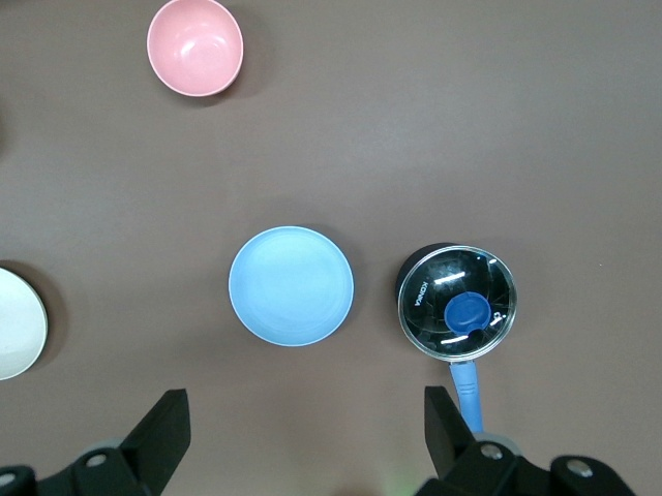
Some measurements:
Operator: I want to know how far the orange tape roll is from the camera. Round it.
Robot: This photo doesn't show any orange tape roll.
